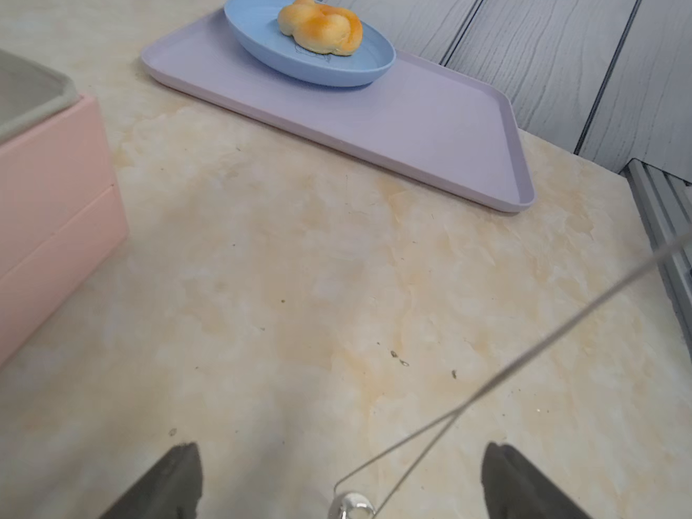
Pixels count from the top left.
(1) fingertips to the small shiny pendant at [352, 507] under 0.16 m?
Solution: Yes
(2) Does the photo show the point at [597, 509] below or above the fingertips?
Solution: Below
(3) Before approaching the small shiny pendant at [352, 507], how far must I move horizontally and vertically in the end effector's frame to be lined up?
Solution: Right: 0.009 m and down: 0.064 m
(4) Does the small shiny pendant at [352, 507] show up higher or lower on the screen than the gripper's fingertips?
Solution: Lower
